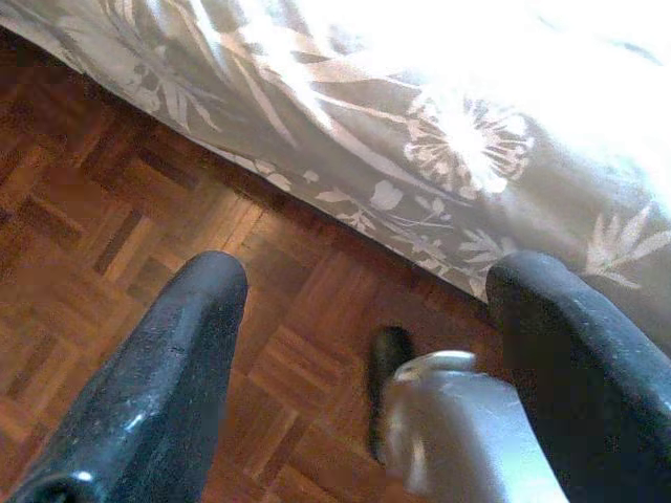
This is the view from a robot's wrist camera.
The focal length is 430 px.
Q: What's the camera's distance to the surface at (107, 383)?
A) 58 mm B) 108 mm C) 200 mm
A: A
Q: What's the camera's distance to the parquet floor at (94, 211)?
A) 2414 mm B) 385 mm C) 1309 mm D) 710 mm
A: D
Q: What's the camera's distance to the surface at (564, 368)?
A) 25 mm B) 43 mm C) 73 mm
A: C
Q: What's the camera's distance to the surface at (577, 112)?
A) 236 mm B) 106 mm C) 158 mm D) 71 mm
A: A
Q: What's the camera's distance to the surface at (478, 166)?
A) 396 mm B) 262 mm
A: B
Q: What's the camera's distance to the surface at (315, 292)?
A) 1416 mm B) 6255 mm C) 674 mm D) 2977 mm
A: C
